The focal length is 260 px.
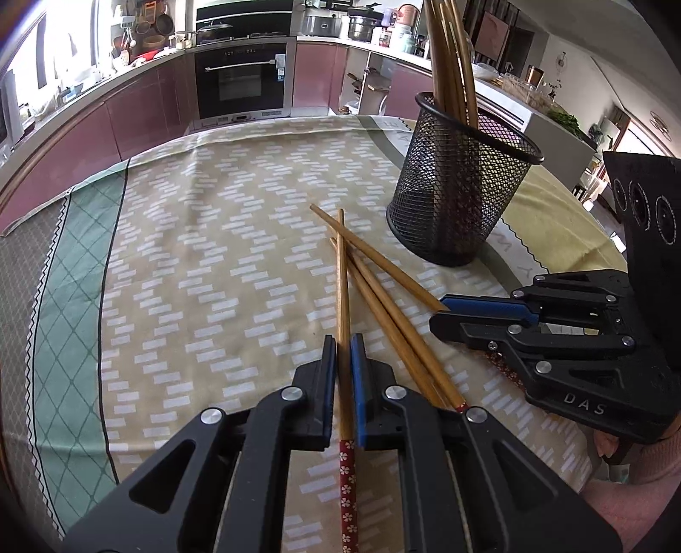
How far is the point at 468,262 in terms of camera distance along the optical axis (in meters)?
0.182

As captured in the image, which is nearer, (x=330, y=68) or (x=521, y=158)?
(x=521, y=158)

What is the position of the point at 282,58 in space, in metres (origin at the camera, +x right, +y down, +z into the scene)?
(-0.480, -1.771, 1.545)

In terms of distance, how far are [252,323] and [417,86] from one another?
1221mm

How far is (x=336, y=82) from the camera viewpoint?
1.801m

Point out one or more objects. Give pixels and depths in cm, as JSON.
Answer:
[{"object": "tablecloth", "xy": [213, 255], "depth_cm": 15.6}]

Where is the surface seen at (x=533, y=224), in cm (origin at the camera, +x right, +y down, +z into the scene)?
(22.0, -5.8, 23.8)

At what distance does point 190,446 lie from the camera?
0.180 ft

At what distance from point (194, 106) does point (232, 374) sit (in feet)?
7.933

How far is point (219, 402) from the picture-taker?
0.106 m

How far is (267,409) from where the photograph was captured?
0.234ft

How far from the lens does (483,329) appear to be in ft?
0.383

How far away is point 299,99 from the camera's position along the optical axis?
194.0 cm

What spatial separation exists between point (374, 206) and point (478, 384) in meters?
0.152

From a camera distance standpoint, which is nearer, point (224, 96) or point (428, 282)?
point (428, 282)

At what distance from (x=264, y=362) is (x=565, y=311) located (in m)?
0.169

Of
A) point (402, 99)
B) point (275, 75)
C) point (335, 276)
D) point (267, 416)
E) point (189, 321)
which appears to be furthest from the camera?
point (275, 75)

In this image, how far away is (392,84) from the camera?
1.090 metres
